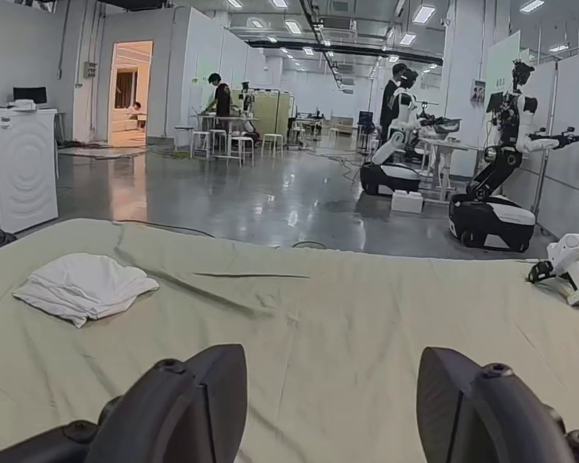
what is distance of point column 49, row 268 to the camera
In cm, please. 68.1
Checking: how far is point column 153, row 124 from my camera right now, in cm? 672.7
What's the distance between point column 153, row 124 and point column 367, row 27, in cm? 503.0
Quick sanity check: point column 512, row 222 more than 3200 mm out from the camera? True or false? false
